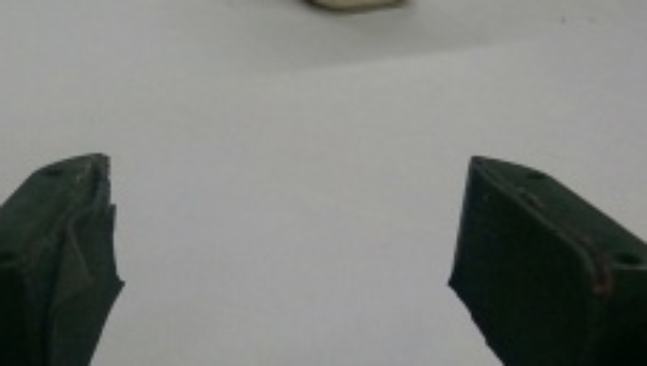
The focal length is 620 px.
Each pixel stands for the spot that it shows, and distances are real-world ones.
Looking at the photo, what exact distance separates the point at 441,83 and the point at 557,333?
0.776ft

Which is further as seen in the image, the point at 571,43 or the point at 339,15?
the point at 571,43

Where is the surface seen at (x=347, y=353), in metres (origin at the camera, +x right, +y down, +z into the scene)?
(0.007, 0.048, 0.173)

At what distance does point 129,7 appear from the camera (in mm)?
310

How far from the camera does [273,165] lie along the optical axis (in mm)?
233

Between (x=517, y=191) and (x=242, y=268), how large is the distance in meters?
0.11

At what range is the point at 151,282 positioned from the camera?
176 mm

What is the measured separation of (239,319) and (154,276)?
1.14 inches

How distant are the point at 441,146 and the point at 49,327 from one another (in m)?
0.21

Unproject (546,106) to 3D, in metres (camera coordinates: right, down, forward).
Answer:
(0.107, -0.036, 0.317)

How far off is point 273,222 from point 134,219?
4.6cm

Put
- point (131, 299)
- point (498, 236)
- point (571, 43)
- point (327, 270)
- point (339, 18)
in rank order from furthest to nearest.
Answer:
1. point (571, 43)
2. point (339, 18)
3. point (327, 270)
4. point (131, 299)
5. point (498, 236)

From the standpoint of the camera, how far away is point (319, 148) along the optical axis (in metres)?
0.25

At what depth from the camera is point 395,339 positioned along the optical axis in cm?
18.1

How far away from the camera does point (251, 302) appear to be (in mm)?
179

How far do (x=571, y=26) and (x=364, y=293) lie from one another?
284mm

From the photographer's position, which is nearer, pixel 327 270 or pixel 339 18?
pixel 327 270

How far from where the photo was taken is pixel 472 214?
109 mm

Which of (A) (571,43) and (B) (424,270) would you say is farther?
(A) (571,43)

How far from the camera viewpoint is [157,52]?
28.0cm

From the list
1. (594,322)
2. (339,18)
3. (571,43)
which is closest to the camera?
(594,322)

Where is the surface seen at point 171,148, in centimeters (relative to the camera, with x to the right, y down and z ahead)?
(-5.7, -1.3, 22.8)

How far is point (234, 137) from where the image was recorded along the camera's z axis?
242 millimetres
